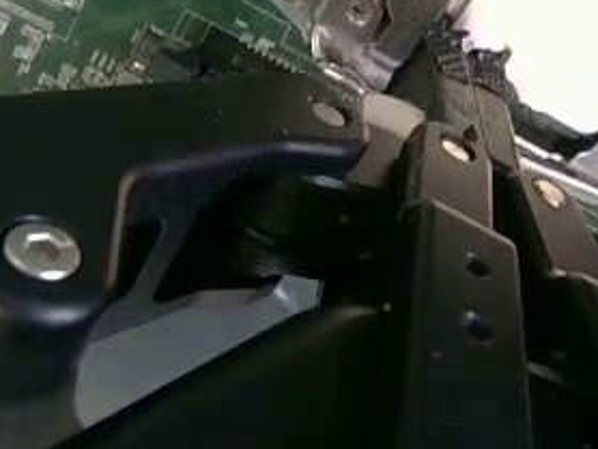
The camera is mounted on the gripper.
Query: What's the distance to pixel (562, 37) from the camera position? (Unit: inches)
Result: 6.0 in or so.
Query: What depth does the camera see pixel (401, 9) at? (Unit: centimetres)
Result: Looks like 15.4 cm.
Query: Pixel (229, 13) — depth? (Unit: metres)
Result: 0.167 m, roughly.
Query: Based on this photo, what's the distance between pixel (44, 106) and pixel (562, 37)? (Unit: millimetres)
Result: Estimated: 101 mm.
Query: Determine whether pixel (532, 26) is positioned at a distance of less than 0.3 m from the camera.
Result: Yes.
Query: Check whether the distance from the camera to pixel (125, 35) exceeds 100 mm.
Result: Yes.
